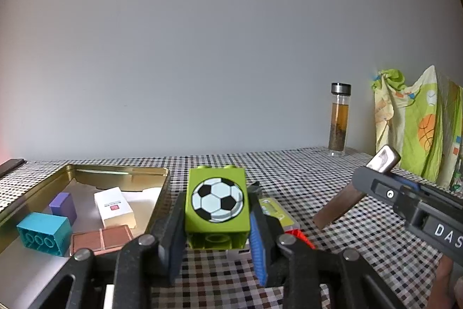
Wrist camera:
(1) closer to camera: the purple block near [61, 206] or the green football-print block near [217, 208]?
Solution: green football-print block
(2) Give me the direct distance from the green football-print block near [217, 208] to the purple block near [61, 206]. Report lengths in cm. Number only.
Solution: 22.1
(3) the green football-print block near [217, 208], width
Report lengths in cm. Number only.
Solution: 3.1
